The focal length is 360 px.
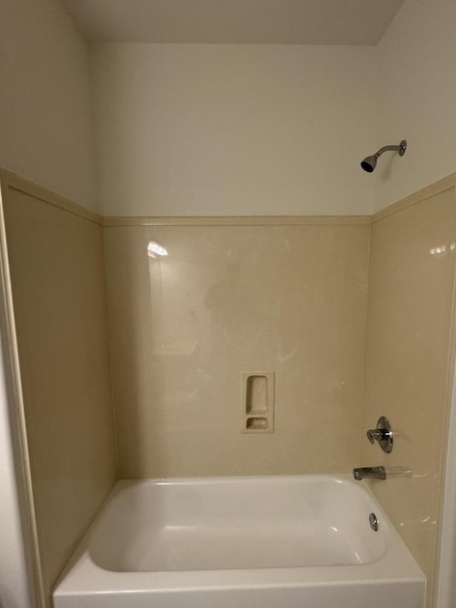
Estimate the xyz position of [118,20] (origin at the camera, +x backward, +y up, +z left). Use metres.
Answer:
(-1.62, 1.17, 0.45)

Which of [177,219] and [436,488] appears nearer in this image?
[436,488]

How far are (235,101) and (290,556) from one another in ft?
7.21

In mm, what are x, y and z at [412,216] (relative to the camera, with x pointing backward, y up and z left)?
(-1356, 331, -701)

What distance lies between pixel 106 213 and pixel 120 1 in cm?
81

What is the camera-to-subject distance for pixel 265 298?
1825 millimetres

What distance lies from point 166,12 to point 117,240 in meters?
0.95

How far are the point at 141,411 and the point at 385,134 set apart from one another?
69.9 inches

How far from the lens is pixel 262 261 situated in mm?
1810

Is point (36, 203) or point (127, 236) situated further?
point (127, 236)

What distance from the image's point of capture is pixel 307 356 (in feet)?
6.05

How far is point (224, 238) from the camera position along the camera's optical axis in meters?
1.80

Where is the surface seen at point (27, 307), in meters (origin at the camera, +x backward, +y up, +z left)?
(-1.17, -0.02, 0.62)

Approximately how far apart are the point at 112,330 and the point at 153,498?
917mm

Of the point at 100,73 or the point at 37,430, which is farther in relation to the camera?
the point at 100,73

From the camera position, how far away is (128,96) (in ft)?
5.81

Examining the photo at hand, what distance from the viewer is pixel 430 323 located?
1.20 meters

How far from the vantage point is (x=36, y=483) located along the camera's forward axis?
1.16 meters

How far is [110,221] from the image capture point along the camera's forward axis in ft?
5.97

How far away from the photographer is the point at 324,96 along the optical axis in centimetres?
175

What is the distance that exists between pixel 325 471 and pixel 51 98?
6.86 feet
